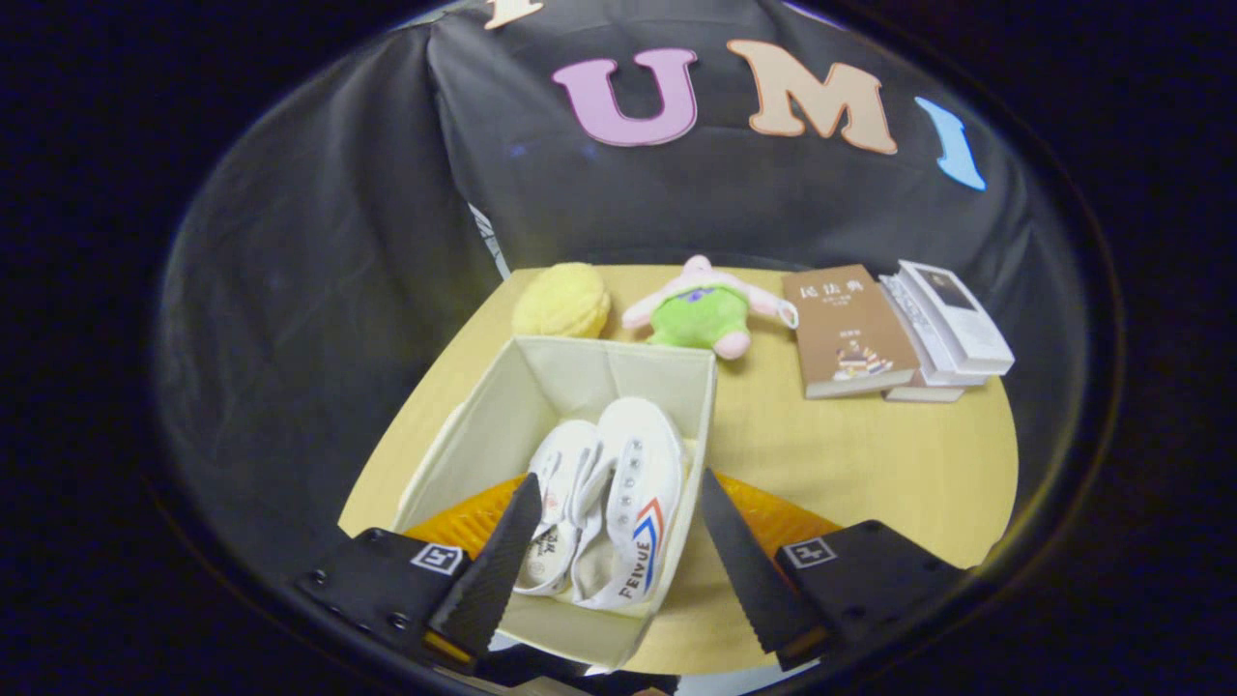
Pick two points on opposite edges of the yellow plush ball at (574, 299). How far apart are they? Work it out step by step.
Physical size ≈ 14.2 cm
Edges: (520, 296), (610, 302)
Size in the image = sqrt((610 - 520)^2 + (302 - 296)^2) = 90 px
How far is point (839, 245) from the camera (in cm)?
56.0
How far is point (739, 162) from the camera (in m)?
0.494
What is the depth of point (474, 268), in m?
0.794
